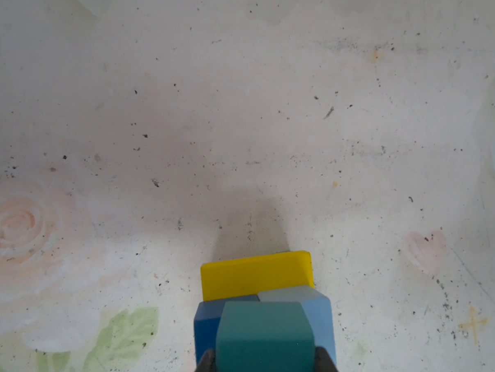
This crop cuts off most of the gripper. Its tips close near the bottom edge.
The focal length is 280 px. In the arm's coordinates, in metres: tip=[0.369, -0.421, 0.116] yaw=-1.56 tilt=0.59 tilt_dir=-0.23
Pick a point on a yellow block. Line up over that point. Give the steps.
Yellow block: at (241, 276)
Where the gripper would land: (263, 369)
Offset right in the picture ~ -0.004 m
Offset up in the picture ~ 0.023 m
Picture right, in the arm's axes = (cos(yaw), sin(yaw)) = (cos(-1.56), sin(-1.56)) = (0.011, -1.000)
Picture up, in the arm's axes = (-sin(yaw), cos(yaw)) = (1.000, 0.011)
Move = offset right * picture right + offset up * picture up = -0.004 * (0.011, -1.000) + 0.023 * (1.000, 0.011) = (0.023, 0.004) m
Target = tip + move = (0.369, -0.421) + (0.023, 0.004) = (0.392, -0.417) m
Length of the move = sqrt(0.023**2 + 0.004**2) = 0.023 m
Already lined up (within 0.02 m)? 0.023 >= 0.02, so no
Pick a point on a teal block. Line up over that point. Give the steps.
Teal block: at (265, 336)
Where the gripper would land: (263, 369)
Offset right in the picture ~ -0.001 m
Offset up in the picture ~ 0.013 m
Picture right, in the arm's axes = (cos(yaw), sin(yaw)) = (cos(-1.56), sin(-1.56)) = (0.011, -1.000)
Picture up, in the arm's axes = (-sin(yaw), cos(yaw)) = (1.000, 0.011)
Move = offset right * picture right + offset up * picture up = -0.001 * (0.011, -1.000) + 0.013 * (1.000, 0.011) = (0.013, 0.001) m
Target = tip + move = (0.369, -0.421) + (0.013, 0.001) = (0.382, -0.420) m
Length of the move = sqrt(0.013**2 + 0.001**2) = 0.013 m
Already lined up (within 0.02 m)? 0.013 < 0.02, so yes
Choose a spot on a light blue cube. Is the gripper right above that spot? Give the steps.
Light blue cube: at (315, 304)
Where the gripper would land: (263, 369)
Offset right in the picture ~ 0.026 m
Offset up in the picture ~ 0.015 m
Picture right, in the arm's axes = (cos(yaw), sin(yaw)) = (cos(-1.56), sin(-1.56)) = (0.011, -1.000)
Picture up, in the arm's axes = (-sin(yaw), cos(yaw)) = (1.000, 0.011)
Move = offset right * picture right + offset up * picture up = 0.026 * (0.011, -1.000) + 0.015 * (1.000, 0.011) = (0.015, -0.026) m
Target = tip + move = (0.369, -0.421) + (0.015, -0.026) = (0.384, -0.447) m
Length of the move = sqrt(0.015**2 + (-0.026)**2) = 0.030 m
Lined up (within 0.02 m)? 0.030 >= 0.02, so no
